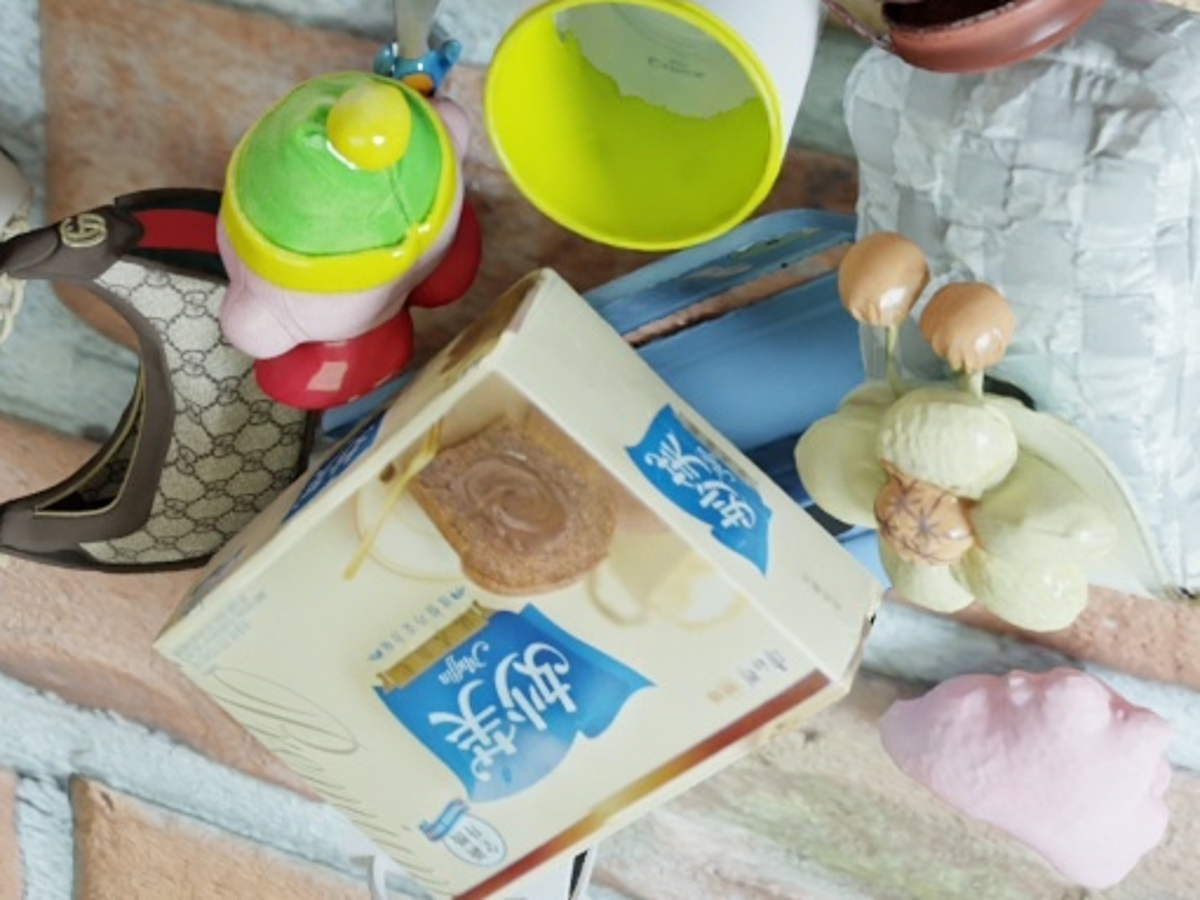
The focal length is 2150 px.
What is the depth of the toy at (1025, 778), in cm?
76.0
